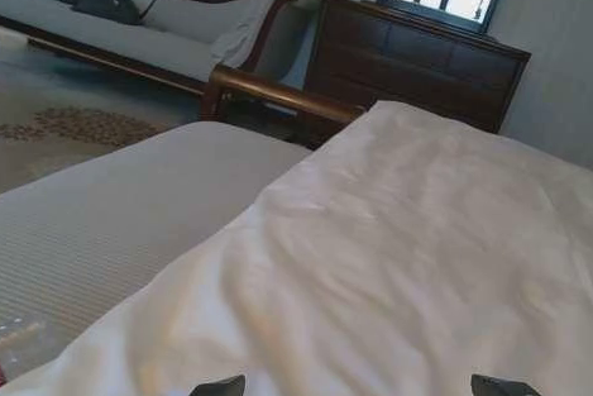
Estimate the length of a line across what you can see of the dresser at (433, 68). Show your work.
Real size ≈ 112.4 cm
Opposite edges: (314, 42), (514, 87)
Size in pixels = √((514 - 314)² + (87 - 42)²) = 205 px
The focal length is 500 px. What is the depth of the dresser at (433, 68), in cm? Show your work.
Distance = focal length × real size / size in pixels = 500 × 112.4 / 205 = 274.1 cm
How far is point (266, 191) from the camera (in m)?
0.710
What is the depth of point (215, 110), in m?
1.502
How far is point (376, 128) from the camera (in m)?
1.093
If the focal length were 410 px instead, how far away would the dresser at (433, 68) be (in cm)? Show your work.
Distance = focal length × real size / size in pixels = 410 × 112.4 / 205 = 224.8 cm
